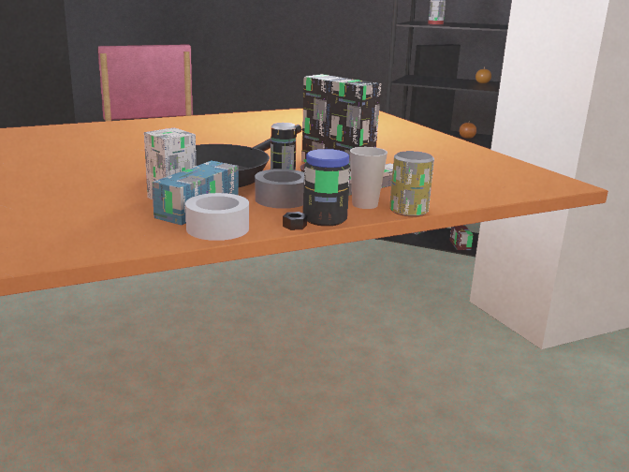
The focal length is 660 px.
Farther one, the nut seen at (295, 220) or the box seen at (339, 113)? Use a full sentence.
Checking the nut seen at (295, 220) against the box seen at (339, 113), the farther from the camera turns out to be the box.
the depth at the can seen at (283, 146)? Answer in m. Use a full sentence.
The z-distance from the camera to the can seen at (283, 146) is 1.33 metres.
I'm trying to figure out how much farther back pixel (335, 110) is than pixel (406, 191). Any idea? Answer in m. Use a full sentence.
With pixel (406, 191) set to zero depth, pixel (335, 110) sits at 0.25 metres.
